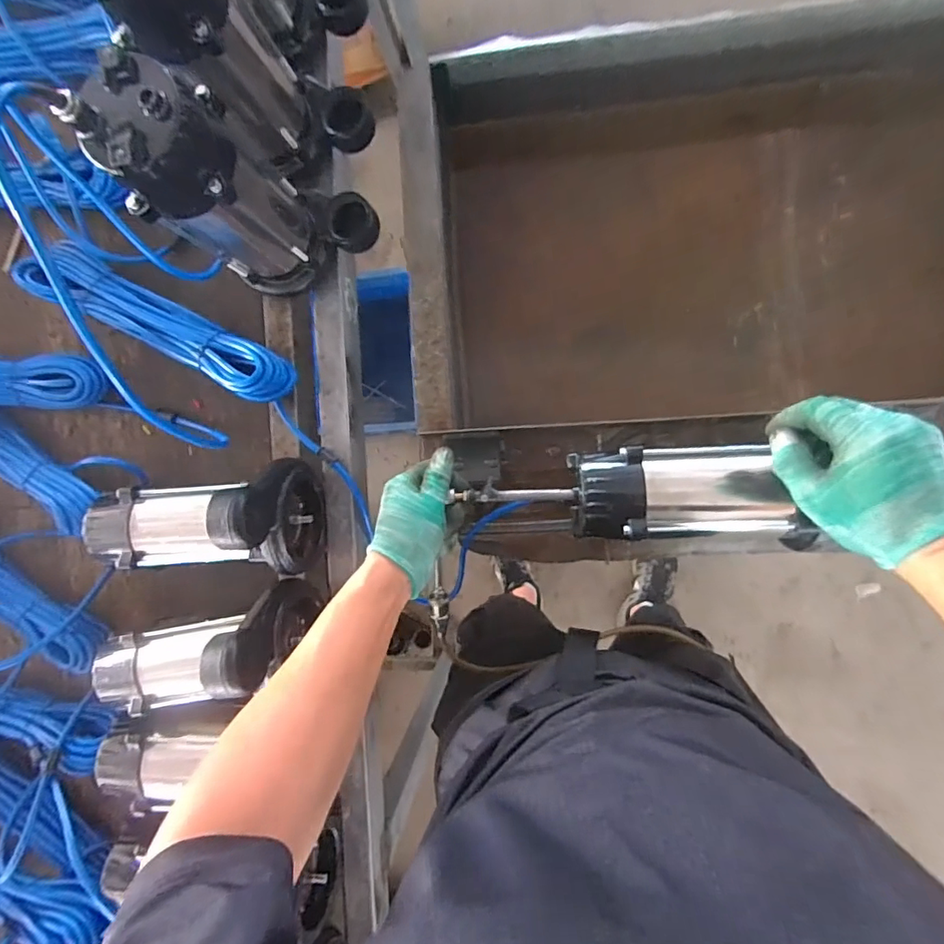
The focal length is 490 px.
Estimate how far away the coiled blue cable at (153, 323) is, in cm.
56.9
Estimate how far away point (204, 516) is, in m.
0.46
